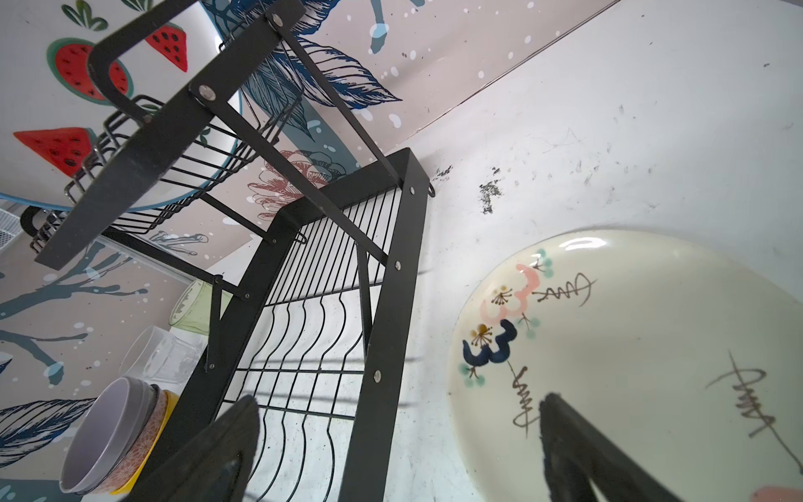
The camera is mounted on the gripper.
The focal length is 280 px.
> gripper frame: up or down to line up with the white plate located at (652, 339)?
The gripper should go down.
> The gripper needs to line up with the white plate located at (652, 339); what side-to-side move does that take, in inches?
About 6.3 in to the right, I think.
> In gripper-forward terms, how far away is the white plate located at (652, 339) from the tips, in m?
0.069 m from the fingertips.
